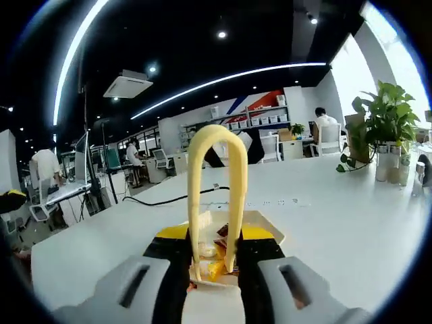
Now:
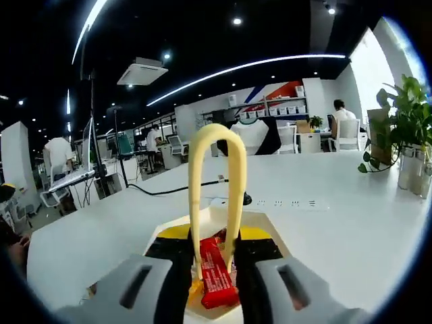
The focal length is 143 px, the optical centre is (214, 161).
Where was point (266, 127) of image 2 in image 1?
[250, 138]
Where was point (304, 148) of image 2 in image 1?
[286, 156]
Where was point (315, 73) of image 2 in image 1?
[296, 81]
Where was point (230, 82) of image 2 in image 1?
[213, 94]
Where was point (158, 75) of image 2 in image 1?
[143, 89]
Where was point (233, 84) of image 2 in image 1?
[216, 96]
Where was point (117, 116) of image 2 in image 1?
[104, 129]
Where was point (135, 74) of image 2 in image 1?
[121, 87]
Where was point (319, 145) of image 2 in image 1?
[301, 151]
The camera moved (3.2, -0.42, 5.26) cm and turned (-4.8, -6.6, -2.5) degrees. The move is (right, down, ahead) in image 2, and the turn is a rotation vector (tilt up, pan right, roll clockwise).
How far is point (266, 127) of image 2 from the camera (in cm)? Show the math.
Same point in image 1: (250, 138)
Lens distortion: small
Without the rotation = (250, 138) rotated by (4.8, 6.6, 2.5) degrees = (270, 126)
Disparity in x = 270 − 266 = 4 px, too small to triangulate
Estimated depth ≈ 93.5 cm
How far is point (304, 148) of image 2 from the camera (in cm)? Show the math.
Same point in image 1: (286, 156)
Lens distortion: too large to triangulate
Estimated depth ≈ 214.2 cm
